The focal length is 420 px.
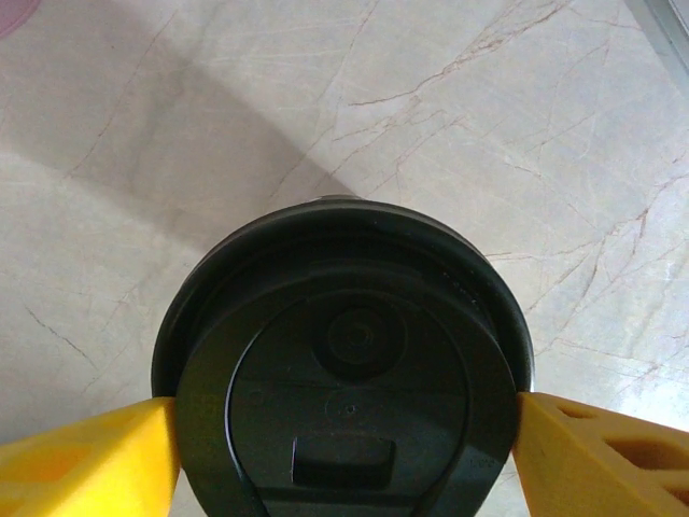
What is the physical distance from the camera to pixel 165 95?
18.0 centimetres

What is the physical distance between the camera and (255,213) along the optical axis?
0.196 metres

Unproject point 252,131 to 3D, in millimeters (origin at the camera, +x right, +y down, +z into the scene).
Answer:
(-38, -56, 185)

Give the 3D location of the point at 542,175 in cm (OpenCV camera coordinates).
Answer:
(9.4, -3.9, 19.5)

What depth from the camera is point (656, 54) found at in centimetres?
18.1

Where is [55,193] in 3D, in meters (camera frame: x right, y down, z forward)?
(-0.129, -0.030, 0.191)

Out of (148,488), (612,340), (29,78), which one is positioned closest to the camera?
(148,488)

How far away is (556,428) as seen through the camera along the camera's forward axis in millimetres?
74

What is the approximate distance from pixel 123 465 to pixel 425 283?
6.1 cm

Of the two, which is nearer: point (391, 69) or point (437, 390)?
point (437, 390)

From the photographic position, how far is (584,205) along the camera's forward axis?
0.655ft

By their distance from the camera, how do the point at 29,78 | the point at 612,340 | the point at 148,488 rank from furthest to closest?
the point at 612,340 > the point at 29,78 > the point at 148,488

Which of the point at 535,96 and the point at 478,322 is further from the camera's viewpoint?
the point at 535,96

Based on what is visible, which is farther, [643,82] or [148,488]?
[643,82]

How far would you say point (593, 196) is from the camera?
19.9 centimetres

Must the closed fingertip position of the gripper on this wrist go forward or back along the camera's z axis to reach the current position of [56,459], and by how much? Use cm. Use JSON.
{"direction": "back", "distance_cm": 2.2}

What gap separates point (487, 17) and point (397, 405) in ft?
0.541

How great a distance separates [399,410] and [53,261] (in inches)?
7.44

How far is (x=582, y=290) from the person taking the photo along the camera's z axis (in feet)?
0.698

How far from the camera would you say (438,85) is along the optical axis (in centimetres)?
18.2

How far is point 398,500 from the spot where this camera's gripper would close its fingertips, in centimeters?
2.2

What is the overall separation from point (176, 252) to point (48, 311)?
0.238ft

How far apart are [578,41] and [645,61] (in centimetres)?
3.2

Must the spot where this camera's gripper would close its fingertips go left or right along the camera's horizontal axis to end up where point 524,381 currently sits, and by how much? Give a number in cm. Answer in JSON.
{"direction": "right", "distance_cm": 4.0}

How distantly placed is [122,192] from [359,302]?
0.155m

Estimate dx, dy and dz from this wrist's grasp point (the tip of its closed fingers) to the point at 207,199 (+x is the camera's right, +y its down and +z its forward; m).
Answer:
(-0.062, -0.063, 0.101)

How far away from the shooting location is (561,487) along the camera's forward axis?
7.3 centimetres
